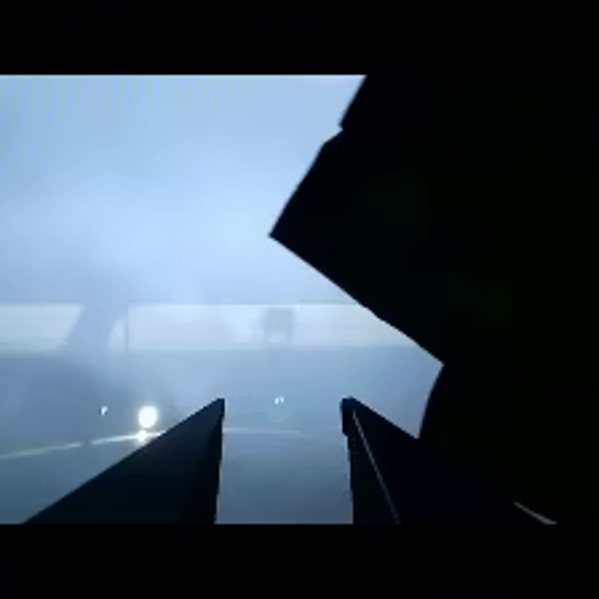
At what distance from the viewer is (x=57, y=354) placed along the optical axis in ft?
0.776

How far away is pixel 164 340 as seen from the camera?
0.790ft

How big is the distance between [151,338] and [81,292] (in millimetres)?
30

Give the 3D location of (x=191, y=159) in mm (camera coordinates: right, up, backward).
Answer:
(-30, 51, -218)

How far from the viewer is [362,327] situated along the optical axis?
0.251 m

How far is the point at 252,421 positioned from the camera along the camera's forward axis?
0.260m

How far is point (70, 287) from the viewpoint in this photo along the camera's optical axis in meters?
0.228

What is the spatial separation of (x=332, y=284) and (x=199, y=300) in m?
0.051

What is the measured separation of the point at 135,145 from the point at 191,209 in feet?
0.093

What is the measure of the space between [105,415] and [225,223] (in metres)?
0.089

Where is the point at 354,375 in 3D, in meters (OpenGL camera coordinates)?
(0.030, -0.027, -0.259)

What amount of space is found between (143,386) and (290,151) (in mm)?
104

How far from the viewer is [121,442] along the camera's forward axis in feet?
0.834

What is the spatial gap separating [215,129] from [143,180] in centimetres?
3.0

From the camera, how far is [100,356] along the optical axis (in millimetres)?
239

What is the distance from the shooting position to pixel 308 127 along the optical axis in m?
0.219

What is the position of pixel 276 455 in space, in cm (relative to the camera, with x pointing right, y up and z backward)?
(-0.1, -6.1, -26.8)

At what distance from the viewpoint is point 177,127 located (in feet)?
0.699
